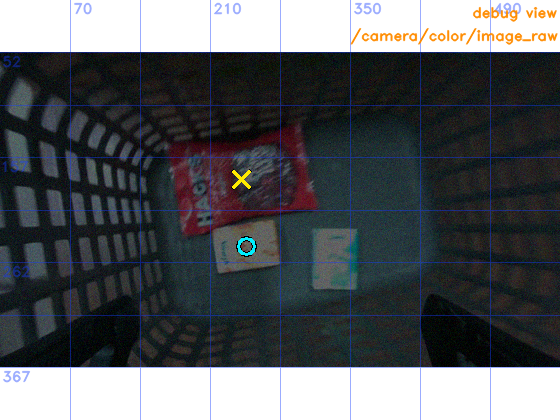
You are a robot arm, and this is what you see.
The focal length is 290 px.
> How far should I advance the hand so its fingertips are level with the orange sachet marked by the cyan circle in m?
0.216 metres from the fingertips.
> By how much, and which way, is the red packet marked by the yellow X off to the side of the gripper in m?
My estimate is 0.047 metres to the left.
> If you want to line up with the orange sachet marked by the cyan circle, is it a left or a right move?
Pretty sure it's left.
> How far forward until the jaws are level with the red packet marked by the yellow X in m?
The red packet marked by the yellow X: 0.246 metres.
